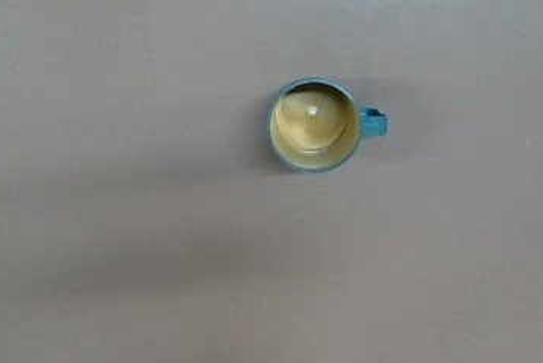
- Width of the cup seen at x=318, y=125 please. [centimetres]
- About 9.4cm, judging by the image.
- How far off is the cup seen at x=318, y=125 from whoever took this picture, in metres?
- About 0.603m.
